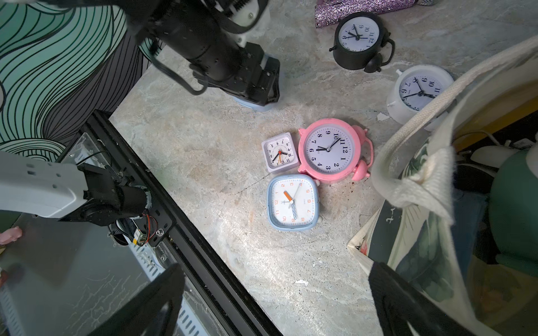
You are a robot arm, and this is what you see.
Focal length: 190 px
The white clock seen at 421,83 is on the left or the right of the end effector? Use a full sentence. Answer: The side of the gripper that the white clock seen at 421,83 is on is the right.
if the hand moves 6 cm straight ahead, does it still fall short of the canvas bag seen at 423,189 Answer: no
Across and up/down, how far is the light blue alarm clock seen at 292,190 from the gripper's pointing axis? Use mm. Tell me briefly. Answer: Go 32 mm to the right and 104 mm down.
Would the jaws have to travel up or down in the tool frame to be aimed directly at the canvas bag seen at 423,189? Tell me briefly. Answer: Move the gripper up.
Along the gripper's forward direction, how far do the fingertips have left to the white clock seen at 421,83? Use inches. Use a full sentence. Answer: Along the gripper's pointing direction, the white clock seen at 421,83 lies ahead of the fingertips by 11.1 in.
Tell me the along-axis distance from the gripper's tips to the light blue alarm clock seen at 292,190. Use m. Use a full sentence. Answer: Moving straight along its axis, the tool tip reaches the level of the light blue alarm clock seen at 292,190 after 0.228 m.
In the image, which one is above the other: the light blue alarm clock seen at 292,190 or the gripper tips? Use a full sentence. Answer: The light blue alarm clock seen at 292,190 appears above the gripper tips in the image.
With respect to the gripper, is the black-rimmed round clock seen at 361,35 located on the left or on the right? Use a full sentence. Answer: The lateral correction needed for the black-rimmed round clock seen at 361,35 is to the right.
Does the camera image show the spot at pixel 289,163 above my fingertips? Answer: Yes.
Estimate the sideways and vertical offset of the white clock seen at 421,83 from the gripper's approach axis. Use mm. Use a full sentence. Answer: The gripper should go 246 mm to the right and 62 mm up.
